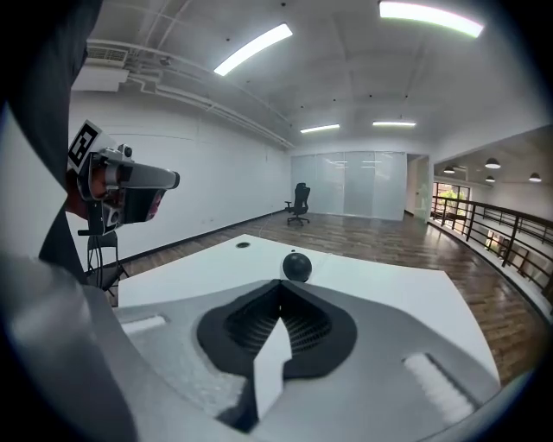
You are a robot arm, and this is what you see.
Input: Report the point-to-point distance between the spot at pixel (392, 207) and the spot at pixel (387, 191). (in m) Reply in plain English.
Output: My estimate is 0.55 m.
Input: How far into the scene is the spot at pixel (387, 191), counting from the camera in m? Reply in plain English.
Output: Its depth is about 3.39 m.
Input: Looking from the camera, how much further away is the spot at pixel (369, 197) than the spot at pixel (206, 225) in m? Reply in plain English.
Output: That's about 1.12 m.
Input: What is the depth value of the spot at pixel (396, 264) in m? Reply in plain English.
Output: 1.33 m.
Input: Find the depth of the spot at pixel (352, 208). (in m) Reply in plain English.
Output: 4.04 m or so.
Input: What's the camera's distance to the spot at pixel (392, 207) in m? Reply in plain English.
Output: About 3.38 m.
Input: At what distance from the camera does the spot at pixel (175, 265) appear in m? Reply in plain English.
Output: 0.37 m.
